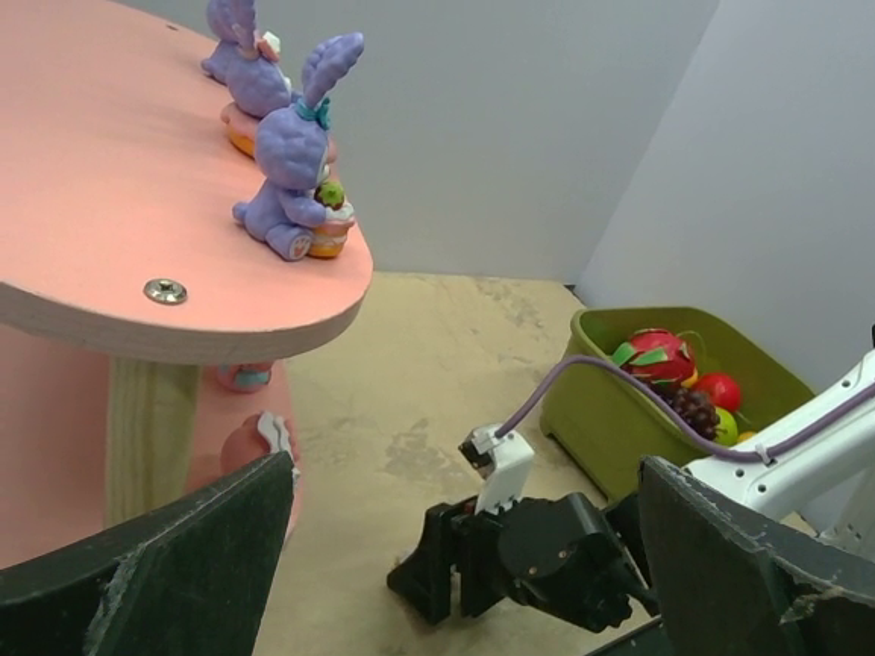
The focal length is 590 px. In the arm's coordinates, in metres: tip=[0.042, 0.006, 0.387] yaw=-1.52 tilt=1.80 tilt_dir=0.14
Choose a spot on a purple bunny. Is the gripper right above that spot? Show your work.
Purple bunny: at (284, 212)
Going straight down, the gripper lands at: (424, 543)
Gap right in the image: about -0.080 m
Gap up in the image: about 0.133 m
Image right, in the arm's axes = (cos(yaw), sin(yaw)) = (cos(-1.52), sin(-1.52)) = (0.051, -0.999)
Image up, in the arm's axes = (-sin(yaw), cos(yaw)) = (0.999, 0.051)
Move = gap right * image right + gap up * image up = -0.080 * (0.051, -0.999) + 0.133 * (0.999, 0.051) = (0.129, 0.087) m
Target = tip + move = (0.042, 0.006) + (0.129, 0.087) = (0.171, 0.093) m
Distance to move = sqrt(0.129^2 + 0.087^2) = 0.156 m
Lined up (within 0.02 m)? 0.156 >= 0.02, so no
